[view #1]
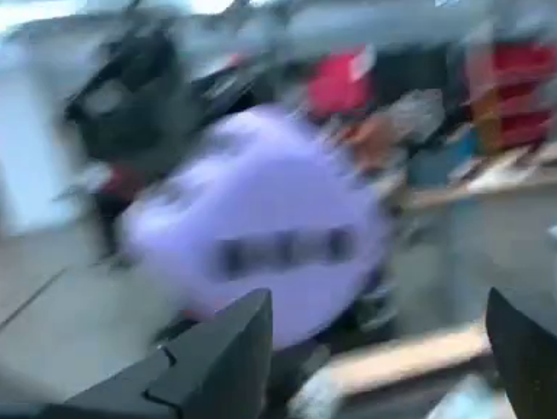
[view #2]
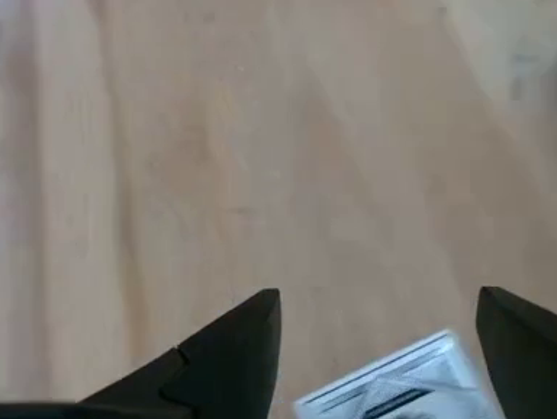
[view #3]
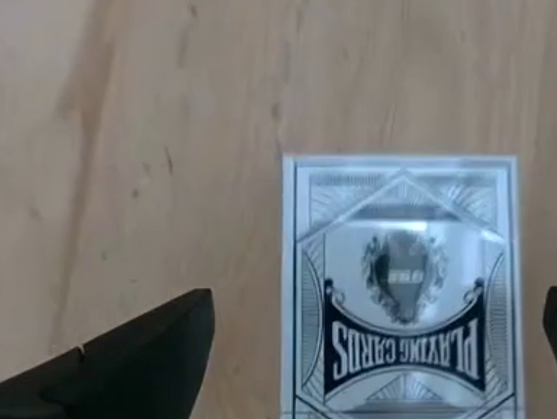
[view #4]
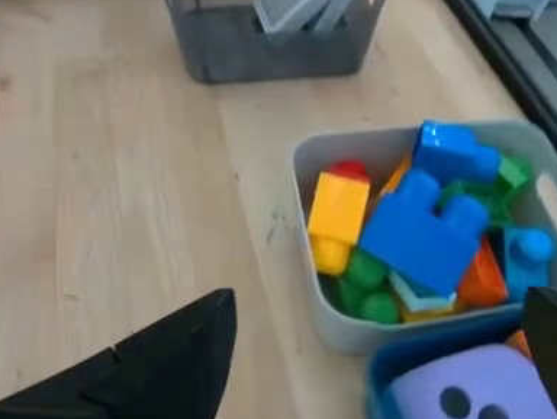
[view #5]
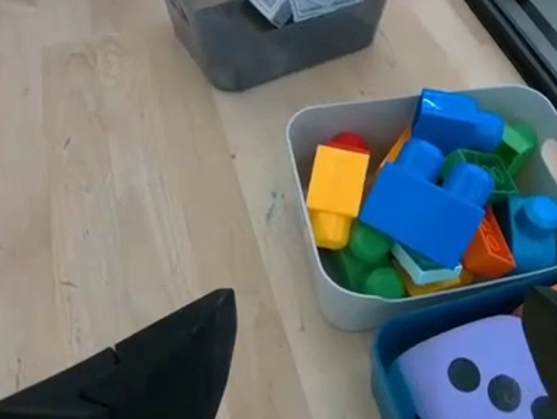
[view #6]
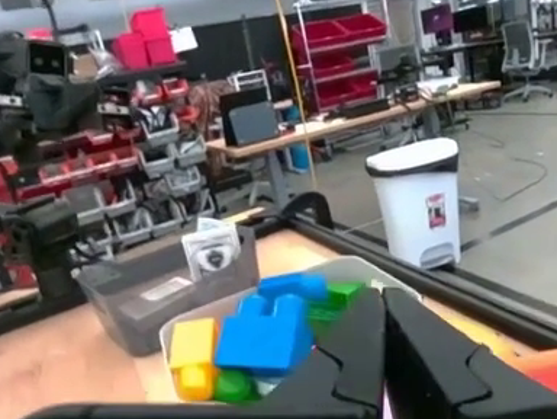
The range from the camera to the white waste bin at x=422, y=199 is 2.18 m.
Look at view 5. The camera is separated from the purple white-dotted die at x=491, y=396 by 0.21 m.
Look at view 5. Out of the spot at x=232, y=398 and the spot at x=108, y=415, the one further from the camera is the spot at x=232, y=398.
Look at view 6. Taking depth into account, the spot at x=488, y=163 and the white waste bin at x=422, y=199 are 2.00 m apart.
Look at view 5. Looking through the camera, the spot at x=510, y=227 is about 0.31 m away.
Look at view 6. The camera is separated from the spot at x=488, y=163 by 3.81 m.
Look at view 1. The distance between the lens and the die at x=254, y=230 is 0.18 m.
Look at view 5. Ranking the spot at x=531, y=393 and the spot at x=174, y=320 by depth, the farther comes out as the spot at x=531, y=393.
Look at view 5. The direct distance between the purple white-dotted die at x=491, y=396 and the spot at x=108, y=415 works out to 0.21 m.
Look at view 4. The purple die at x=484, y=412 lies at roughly 0.22 m from the camera.
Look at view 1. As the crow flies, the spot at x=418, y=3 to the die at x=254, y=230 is 4.93 m.
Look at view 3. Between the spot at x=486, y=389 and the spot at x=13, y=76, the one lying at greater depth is the spot at x=13, y=76.
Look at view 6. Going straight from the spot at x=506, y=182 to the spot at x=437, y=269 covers 1.37 m.
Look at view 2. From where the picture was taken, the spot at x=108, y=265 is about 0.24 m away.
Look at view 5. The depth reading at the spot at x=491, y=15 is 0.48 m.
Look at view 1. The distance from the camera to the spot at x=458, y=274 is 3.06 m.
